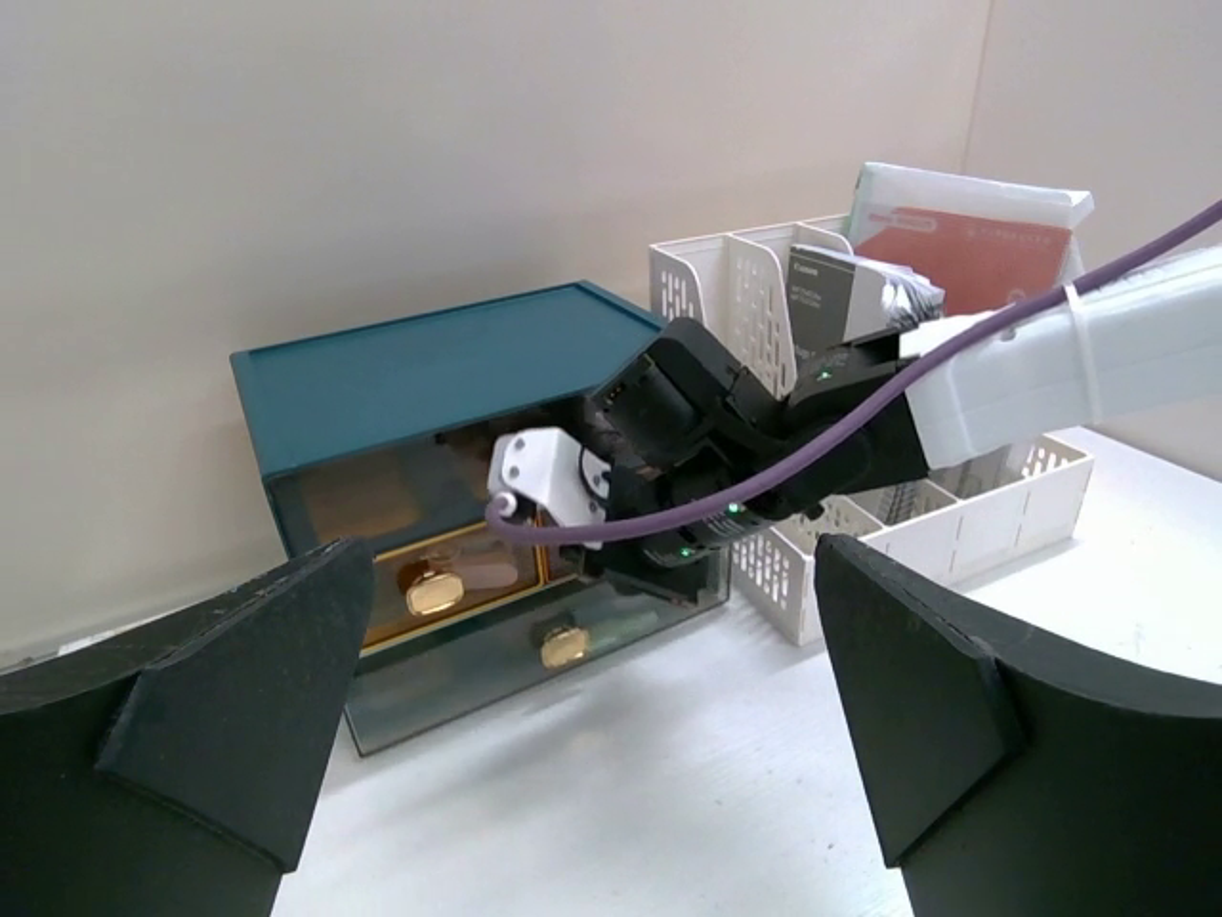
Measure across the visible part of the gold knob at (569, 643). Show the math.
Physical span: about 3.9 cm
Opposite edges: (541, 653), (588, 638)
Span in pixels = sqrt((588 - 541)^2 + (653 - 638)^2) = 49 px
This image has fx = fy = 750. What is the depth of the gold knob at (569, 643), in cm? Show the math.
Distance from the camera = focal length * physical span / span in pixels = 750 * 3.9 / 49 = 59.7 cm
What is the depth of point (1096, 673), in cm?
7.6
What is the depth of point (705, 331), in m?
0.399
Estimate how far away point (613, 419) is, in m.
0.399
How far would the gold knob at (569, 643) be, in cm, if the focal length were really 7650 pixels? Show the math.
Distance from the camera = focal length * physical span / span in pixels = 7650 * 3.9 / 49 = 608.9 cm
